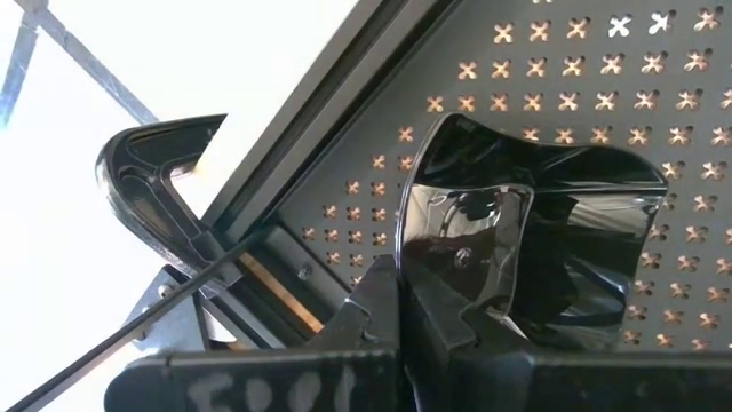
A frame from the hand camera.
Please report the distance between the lens and the spot at pixel (605, 153). Use millimeters. A rough figure will do.

Approximately 125 mm

how far between the spot at pixel (182, 139) and the spot at pixel (605, 153)
Use millimeters. A rough figure will do.

Approximately 178 mm

From this vantage point, how far off is the spot at pixel (320, 26) in millimeters? A rough figure will do.

Approximately 126 mm

Which is closer: the spot at pixel (340, 92), the spot at pixel (182, 139)?

The spot at pixel (340, 92)

